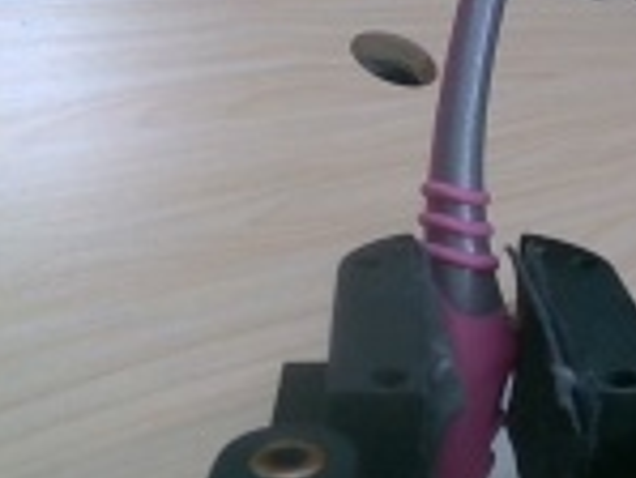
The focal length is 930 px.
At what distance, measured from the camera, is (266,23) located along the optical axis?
0.479 meters

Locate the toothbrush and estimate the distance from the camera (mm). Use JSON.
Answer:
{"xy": [467, 172], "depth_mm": 95}

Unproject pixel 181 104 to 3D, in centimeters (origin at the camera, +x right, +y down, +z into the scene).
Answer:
(-5.9, -5.9, 41.5)

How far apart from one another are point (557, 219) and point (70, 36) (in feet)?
0.785

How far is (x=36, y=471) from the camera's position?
277mm

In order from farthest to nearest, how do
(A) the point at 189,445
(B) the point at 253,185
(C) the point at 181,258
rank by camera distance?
(B) the point at 253,185
(C) the point at 181,258
(A) the point at 189,445

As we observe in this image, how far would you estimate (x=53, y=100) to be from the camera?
395 millimetres

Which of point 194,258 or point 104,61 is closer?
point 194,258

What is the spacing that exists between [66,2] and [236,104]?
9.7cm

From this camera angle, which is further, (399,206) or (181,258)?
(399,206)

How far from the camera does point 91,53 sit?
423mm

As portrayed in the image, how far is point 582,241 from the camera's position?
0.426 metres

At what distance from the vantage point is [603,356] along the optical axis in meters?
0.081

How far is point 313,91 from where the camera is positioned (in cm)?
44.9

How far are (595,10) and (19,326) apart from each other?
43.9cm

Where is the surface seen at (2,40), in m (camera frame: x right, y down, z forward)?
(-0.136, -0.086, 0.413)

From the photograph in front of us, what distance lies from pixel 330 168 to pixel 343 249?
5.0 centimetres

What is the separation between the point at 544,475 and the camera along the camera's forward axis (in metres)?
0.086
